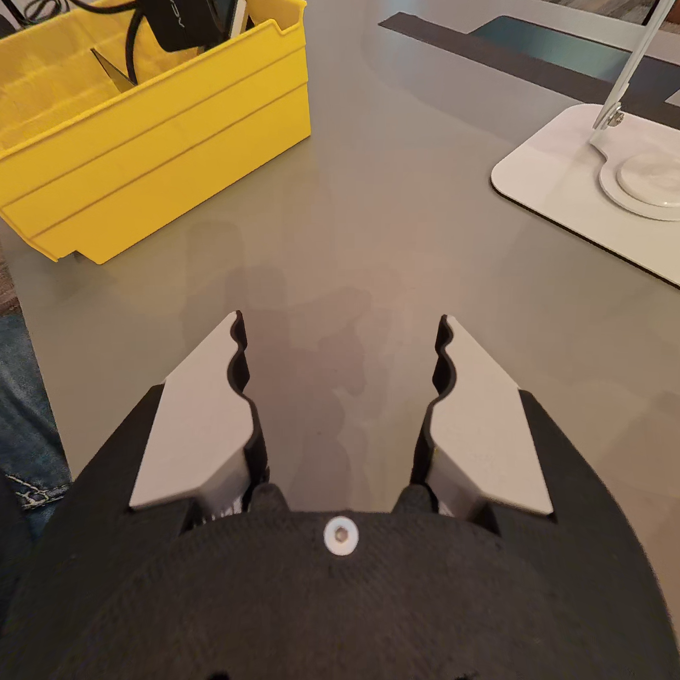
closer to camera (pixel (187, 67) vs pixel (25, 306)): pixel (187, 67)
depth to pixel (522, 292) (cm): 21.9
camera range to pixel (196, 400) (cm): 8.1
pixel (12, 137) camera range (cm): 30.5
